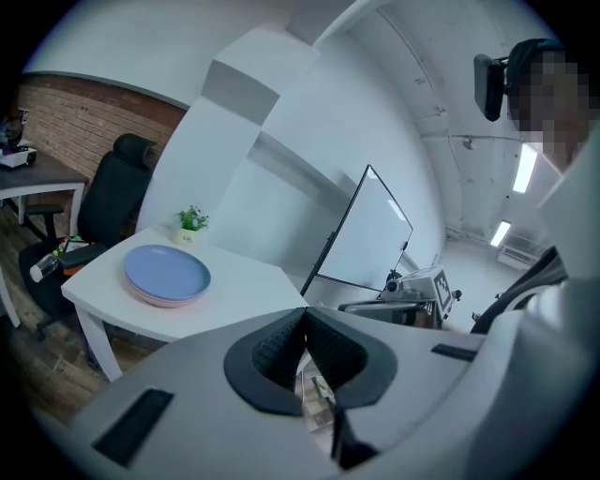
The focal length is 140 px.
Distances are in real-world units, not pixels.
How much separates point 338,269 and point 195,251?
3.125 feet

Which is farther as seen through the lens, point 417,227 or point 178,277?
point 417,227

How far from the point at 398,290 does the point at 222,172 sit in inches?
33.50

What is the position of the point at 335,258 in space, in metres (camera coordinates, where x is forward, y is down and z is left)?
(1.022, 0.143, -0.244)

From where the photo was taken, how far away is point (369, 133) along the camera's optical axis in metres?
1.04

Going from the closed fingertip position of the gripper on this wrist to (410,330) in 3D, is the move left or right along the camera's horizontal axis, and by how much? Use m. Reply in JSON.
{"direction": "right", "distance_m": 0.052}

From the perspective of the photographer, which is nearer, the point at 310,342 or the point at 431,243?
the point at 310,342

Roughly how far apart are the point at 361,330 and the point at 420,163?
2554mm

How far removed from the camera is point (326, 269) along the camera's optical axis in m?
1.01

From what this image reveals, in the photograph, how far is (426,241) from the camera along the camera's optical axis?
93.36 inches

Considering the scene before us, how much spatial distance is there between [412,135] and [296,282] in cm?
237.2

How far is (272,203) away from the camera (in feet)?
3.29

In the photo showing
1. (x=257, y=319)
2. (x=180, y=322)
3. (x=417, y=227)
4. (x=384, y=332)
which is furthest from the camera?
(x=417, y=227)

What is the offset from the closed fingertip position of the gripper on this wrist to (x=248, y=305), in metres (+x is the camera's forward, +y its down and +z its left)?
(0.335, 0.175, 0.190)

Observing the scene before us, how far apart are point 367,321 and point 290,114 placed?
42.20 inches

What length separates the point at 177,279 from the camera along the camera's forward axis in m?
0.34

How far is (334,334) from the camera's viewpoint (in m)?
0.07

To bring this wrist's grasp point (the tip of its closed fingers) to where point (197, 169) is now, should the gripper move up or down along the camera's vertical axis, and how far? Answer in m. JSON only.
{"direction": "up", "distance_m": 0.413}

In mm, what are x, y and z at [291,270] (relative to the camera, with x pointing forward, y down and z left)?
(1236, 280, 95)

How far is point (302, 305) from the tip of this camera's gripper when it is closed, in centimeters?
57.3

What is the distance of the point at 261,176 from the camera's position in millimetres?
913

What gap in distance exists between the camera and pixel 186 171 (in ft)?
1.86

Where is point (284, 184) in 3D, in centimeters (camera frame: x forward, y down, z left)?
(100.4, -40.4, 12.8)

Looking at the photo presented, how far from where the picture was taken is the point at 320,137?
866 millimetres

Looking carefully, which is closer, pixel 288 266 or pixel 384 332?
pixel 384 332

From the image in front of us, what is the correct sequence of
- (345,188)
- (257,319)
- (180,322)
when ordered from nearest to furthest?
(257,319) → (180,322) → (345,188)

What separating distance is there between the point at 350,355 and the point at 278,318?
50 mm
